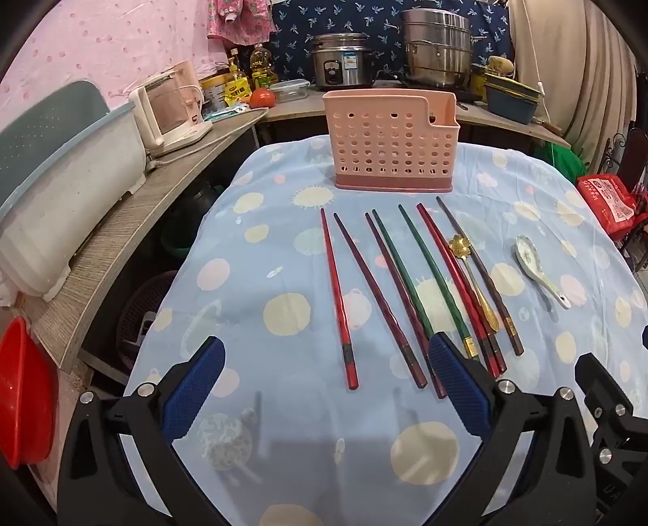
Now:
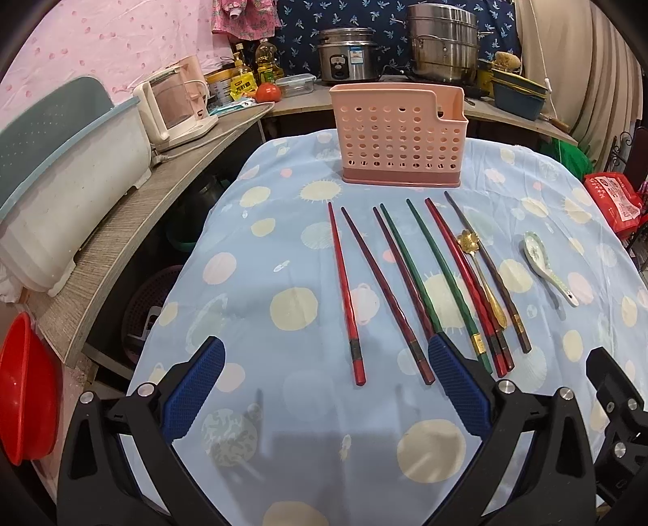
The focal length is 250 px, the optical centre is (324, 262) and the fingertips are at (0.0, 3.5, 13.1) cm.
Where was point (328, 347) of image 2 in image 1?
[321, 351]
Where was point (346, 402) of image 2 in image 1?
[340, 406]
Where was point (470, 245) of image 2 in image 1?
[462, 250]
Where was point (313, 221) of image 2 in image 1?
[306, 227]
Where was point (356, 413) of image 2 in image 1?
[349, 417]
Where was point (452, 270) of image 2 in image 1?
[444, 274]
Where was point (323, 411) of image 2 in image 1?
[317, 415]
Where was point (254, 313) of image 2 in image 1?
[247, 319]
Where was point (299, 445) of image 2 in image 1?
[294, 448]
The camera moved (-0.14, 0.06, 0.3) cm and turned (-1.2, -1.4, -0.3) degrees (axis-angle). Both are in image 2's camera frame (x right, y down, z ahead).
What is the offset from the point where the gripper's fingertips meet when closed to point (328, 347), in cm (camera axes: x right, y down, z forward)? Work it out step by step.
Same point in image 1: (321, 351)
Lens distortion: small
Without the rotation = (321, 351) rotated by (1.2, 1.4, 0.3) degrees = (327, 345)
Disparity in y = 345 - 347 = -2 px, too small to triangulate
Depth by eye ≈ 20.7 cm
Right of the camera ≈ 0.3 cm
Down from the camera ≈ 7.3 cm
Offset = (right, down, depth) - fingertips = (0.3, 7.3, 20.7) - (0.0, 3.5, 13.1) = (0.3, 3.8, 7.6) cm
Between the fingers? no
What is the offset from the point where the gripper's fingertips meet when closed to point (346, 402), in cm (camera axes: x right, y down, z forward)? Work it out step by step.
Same point in image 1: (340, 406)
Lens distortion: too large to triangulate
Depth by eye ≈ 17.1 cm
Right of the camera ≈ 1.7 cm
Down from the camera ≈ 10.9 cm
Offset = (right, down, depth) - fingertips = (1.7, 10.9, 17.1) - (0.0, 3.5, 13.1) = (1.7, 7.4, 4.0) cm
Between the fingers? no
